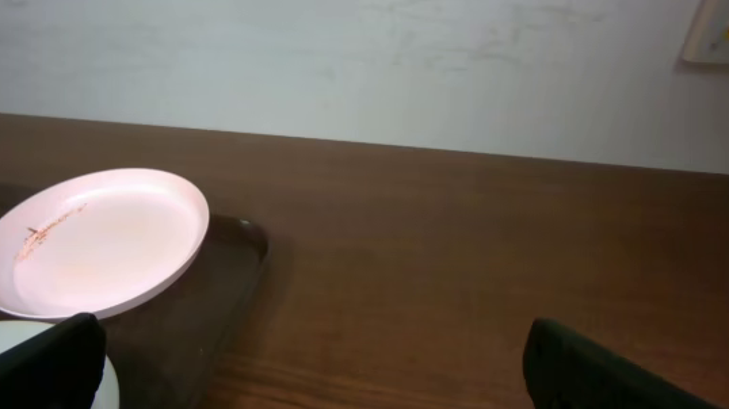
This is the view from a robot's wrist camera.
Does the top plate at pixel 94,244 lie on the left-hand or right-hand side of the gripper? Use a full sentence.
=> Horizontally, the top plate at pixel 94,244 is offset from the gripper to the left.
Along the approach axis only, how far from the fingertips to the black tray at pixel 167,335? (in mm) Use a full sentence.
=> The approach depth from the fingertips to the black tray at pixel 167,335 is about 166mm.
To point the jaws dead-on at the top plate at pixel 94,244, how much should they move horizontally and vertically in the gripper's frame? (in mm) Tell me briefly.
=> Move the gripper 198mm left and 148mm down.
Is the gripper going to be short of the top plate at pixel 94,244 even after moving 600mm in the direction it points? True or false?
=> false
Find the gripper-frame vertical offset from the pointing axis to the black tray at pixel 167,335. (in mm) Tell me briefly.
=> You'd move 163mm down.
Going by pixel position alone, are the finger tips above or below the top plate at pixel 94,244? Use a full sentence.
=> In the picture, the finger tips are below the top plate at pixel 94,244.
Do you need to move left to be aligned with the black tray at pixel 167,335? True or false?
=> true
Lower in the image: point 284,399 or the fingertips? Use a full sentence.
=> In the image, point 284,399 appears lower than the fingertips.
